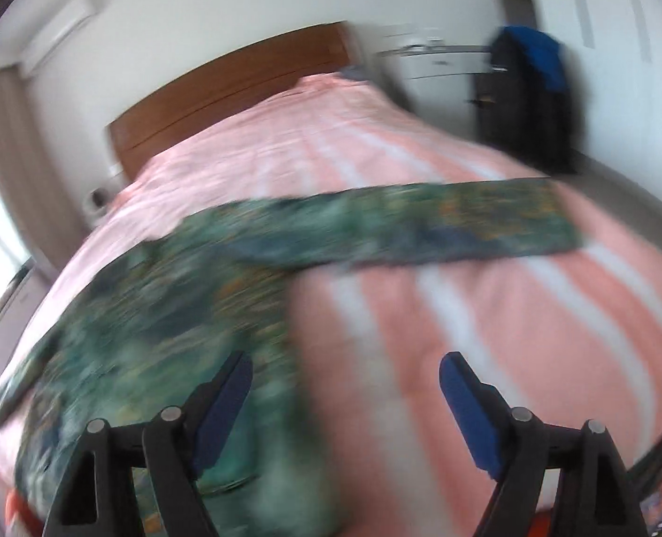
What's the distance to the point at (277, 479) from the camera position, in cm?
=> 15.8 cm
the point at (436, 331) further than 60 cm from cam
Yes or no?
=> No
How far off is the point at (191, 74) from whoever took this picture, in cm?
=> 150.5 cm
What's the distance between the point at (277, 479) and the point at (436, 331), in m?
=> 0.184 m
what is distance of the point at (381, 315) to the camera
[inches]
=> 11.1 in
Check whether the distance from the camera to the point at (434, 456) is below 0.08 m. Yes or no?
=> No
